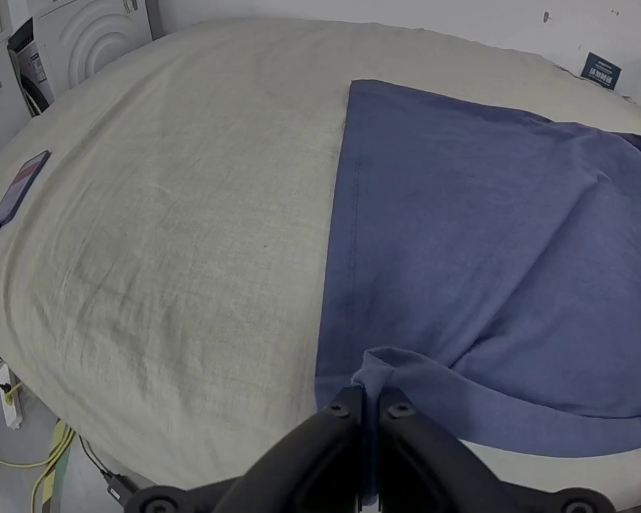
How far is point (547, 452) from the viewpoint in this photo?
115 millimetres

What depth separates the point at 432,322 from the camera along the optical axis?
17.5cm

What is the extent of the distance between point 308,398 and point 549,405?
15.4 centimetres

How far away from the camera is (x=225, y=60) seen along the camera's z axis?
49.5 centimetres

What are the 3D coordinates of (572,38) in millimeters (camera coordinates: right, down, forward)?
(879, -837, 603)

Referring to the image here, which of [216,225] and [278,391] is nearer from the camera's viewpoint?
[278,391]

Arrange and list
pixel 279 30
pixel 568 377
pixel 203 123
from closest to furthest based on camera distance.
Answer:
pixel 568 377 → pixel 203 123 → pixel 279 30

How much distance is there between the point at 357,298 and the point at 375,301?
12mm

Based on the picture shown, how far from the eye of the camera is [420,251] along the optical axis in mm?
208

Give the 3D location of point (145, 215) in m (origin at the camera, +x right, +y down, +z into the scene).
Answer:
(-0.164, -0.037, 0.247)

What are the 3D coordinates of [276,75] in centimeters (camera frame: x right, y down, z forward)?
(-8.0, -29.0, 42.0)

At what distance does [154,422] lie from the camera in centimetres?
14.8

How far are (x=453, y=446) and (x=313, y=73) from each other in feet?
1.62

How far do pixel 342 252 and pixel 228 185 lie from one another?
12.9 cm

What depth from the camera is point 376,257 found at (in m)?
0.21

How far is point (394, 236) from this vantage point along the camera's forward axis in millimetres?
217

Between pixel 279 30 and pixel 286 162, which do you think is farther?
pixel 279 30

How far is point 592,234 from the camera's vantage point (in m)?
0.21

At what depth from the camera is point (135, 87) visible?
1.521 feet

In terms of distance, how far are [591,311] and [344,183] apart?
0.791 ft

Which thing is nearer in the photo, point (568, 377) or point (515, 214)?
point (568, 377)

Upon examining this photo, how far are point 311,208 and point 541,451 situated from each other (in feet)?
0.80

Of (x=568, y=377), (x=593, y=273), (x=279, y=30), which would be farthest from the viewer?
(x=279, y=30)
